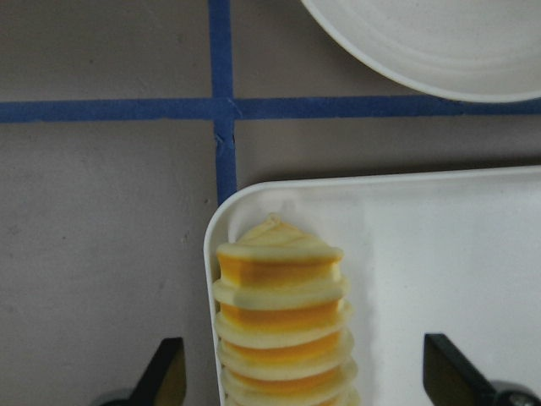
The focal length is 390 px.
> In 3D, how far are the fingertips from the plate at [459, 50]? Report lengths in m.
0.148m
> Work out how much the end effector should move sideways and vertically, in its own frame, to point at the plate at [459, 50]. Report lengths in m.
right: 0.073m and up: 0.124m
